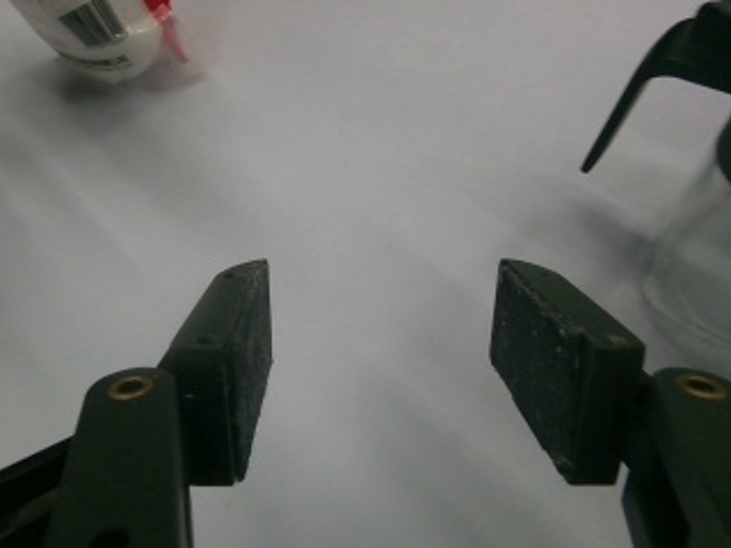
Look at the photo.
1. Say the depth of the spot at pixel (37,501). Use centimetres. Reply in plain English.
Somewhere near 5.9 cm.
2. Say the depth of the spot at pixel (501,60). Use centimetres. Reply in plain English.
Somewhere near 24.1 cm.
3. Say the depth of the spot at pixel (309,434). Use centimetres. Reply in plain English.
Somewhere near 16.9 cm.
4. Say the depth of the spot at pixel (432,119). Use centimetres. Reply in plain English.
Somewhere near 23.0 cm.
5. Say the depth of the spot at pixel (398,348). Use centimetres. Reply in plain English.
Somewhere near 17.9 cm.
6. Say the depth of the spot at pixel (613,357). Use centimetres. Reply in plain English.
Somewhere near 7.1 cm.
7. What's the camera's distance to the spot at pixel (423,407)? Use centimetres. Reply in plain English.
It's 16.7 cm away.
